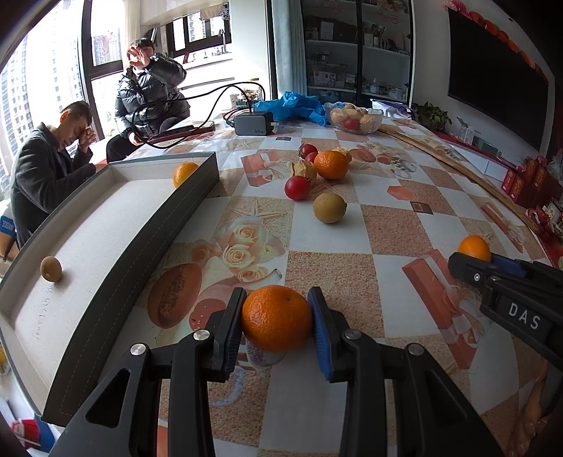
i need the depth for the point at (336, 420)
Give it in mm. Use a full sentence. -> Relative to the camera, the point at (336, 420) sits at a depth of 77 millimetres.
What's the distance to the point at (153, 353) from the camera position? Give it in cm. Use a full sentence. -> The point at (153, 353) appears at a camera distance of 6.6 centimetres.
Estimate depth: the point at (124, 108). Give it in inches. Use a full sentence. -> The depth of the point at (124, 108) is 38.3 inches.
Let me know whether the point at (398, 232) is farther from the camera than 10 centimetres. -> yes
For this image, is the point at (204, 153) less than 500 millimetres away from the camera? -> yes
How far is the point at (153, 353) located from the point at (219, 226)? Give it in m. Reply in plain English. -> Straight-line distance, the point at (153, 353) to the point at (219, 226): 0.135 metres.
